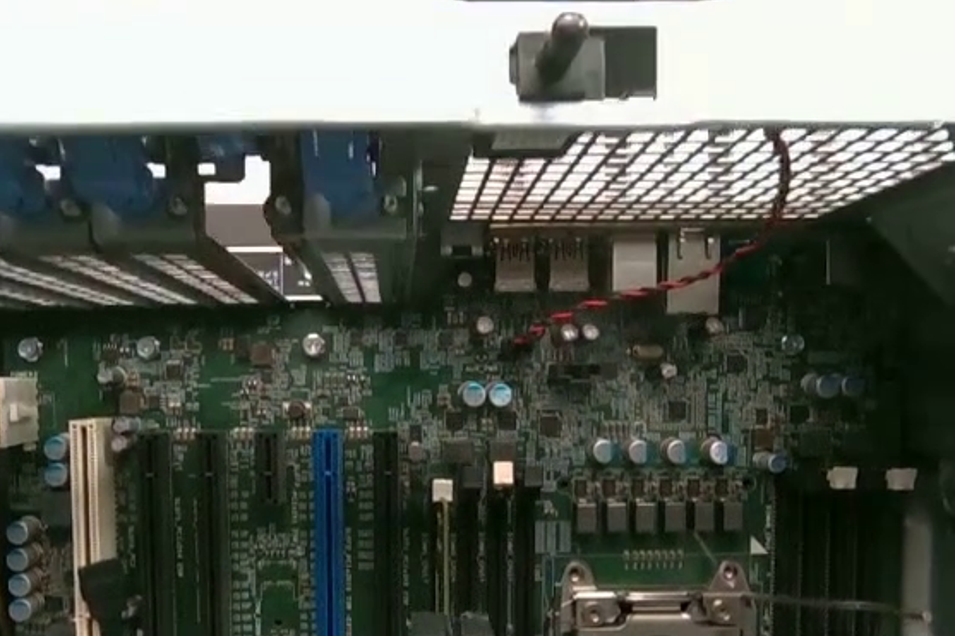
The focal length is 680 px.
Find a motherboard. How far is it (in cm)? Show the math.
Position in the image: (309, 477)
Opposite edges: (10, 551), (784, 491)
Apparent size = √((784 − 10)² + (551 − 491)²) = 776 px
Real size ≈ 27.7 cm
Depth = focal length × real size / apparent size = 680 × 27.7 / 776 = 24.3 cm
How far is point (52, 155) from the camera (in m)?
0.121
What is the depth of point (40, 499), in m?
0.242
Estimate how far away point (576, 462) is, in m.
0.244
